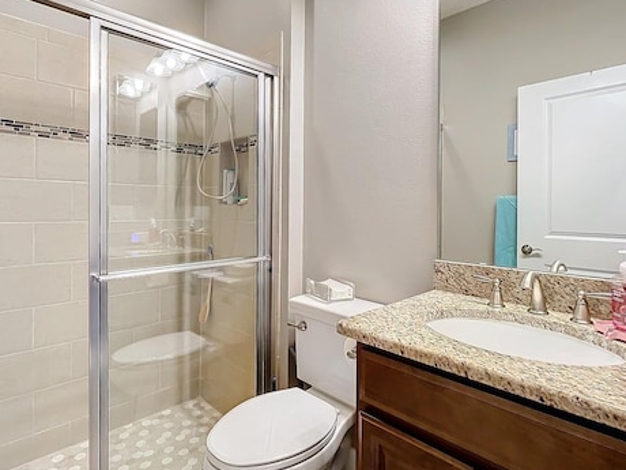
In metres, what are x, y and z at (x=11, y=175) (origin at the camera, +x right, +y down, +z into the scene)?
(-1.38, -0.28, 1.66)

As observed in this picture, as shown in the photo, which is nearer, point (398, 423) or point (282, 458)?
point (398, 423)

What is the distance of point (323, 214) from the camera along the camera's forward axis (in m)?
1.79

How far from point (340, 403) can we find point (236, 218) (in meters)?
0.95

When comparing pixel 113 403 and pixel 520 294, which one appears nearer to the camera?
pixel 520 294

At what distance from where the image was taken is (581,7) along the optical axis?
105 centimetres

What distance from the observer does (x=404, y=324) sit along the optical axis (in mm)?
996

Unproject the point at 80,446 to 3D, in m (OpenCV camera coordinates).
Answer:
(-1.17, 1.05, 1.96)

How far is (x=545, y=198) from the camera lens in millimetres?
1172

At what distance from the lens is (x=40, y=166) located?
173 centimetres

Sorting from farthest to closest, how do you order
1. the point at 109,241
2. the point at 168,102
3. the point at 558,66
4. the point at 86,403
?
the point at 86,403, the point at 168,102, the point at 109,241, the point at 558,66

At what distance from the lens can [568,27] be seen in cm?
108

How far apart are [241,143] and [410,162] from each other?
0.86m

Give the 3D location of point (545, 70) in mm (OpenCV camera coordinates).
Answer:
(721, -516, 1135)

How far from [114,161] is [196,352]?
108cm

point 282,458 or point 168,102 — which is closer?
point 282,458

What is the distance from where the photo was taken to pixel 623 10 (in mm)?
987

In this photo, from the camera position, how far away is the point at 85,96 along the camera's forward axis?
1.86 m

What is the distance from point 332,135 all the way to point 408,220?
1.80 feet

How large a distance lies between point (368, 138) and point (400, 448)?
1.12m

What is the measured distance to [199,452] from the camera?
5.99 ft

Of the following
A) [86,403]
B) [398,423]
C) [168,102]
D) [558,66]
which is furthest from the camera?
[86,403]

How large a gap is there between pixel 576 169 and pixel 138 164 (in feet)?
5.20
